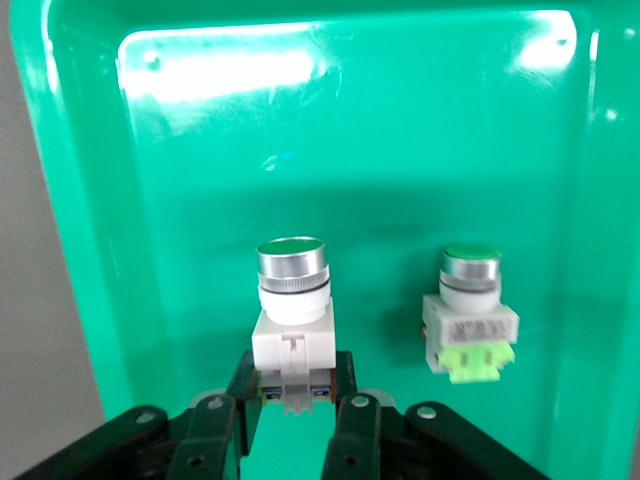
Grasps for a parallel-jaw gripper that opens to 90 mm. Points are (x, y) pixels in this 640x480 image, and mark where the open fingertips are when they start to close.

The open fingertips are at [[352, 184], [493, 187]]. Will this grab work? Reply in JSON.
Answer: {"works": false, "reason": "misses"}

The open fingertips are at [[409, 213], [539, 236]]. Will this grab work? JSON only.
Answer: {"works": false, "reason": "slips"}

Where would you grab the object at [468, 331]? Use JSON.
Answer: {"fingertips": [[405, 307], [516, 302]]}

